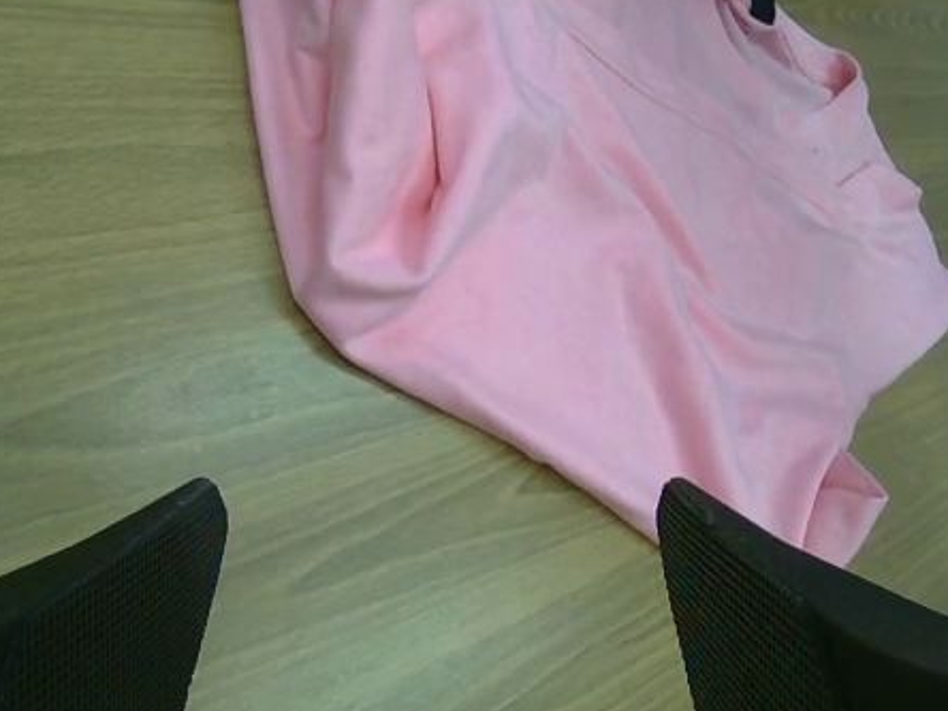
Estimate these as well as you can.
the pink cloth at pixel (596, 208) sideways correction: Right 6.2 cm
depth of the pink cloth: 36.7 cm
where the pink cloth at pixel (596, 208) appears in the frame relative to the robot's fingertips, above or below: Above
